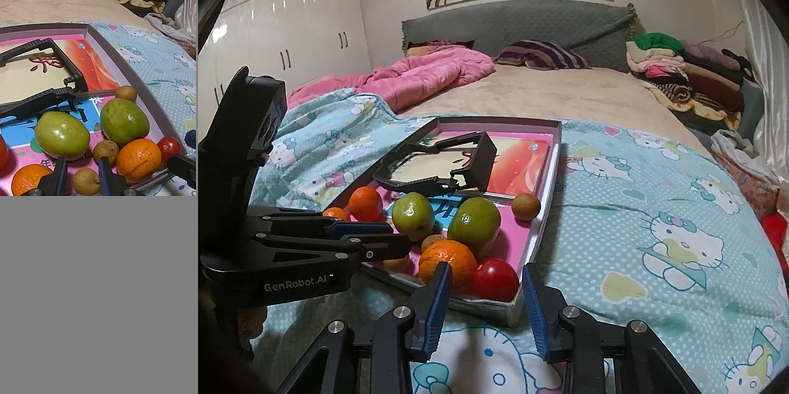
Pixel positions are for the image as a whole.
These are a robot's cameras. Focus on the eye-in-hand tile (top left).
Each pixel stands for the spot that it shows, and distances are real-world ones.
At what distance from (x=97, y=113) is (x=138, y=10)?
1.541 metres

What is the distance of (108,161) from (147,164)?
36 millimetres

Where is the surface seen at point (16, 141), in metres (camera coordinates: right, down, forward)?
(-0.079, 0.041, 0.142)

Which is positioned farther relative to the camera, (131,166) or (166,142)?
(166,142)

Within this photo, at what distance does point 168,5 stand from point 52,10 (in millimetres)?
1502

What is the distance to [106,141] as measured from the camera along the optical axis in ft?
0.479

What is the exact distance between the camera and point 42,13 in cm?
42.6

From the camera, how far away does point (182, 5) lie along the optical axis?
1376 mm

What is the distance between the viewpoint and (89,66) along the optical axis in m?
0.242

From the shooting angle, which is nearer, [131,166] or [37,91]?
[131,166]

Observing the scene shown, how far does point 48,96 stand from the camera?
6.27 inches

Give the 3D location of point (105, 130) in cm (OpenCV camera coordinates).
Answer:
(0.7, 3.1, 15.6)

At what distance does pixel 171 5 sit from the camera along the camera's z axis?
142.1 cm

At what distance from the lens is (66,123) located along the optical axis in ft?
0.425

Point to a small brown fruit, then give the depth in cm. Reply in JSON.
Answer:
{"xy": [86, 181], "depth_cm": 11.3}

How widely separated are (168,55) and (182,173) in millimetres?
341

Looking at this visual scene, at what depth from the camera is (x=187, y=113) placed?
0.226 metres

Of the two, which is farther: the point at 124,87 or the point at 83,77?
the point at 124,87
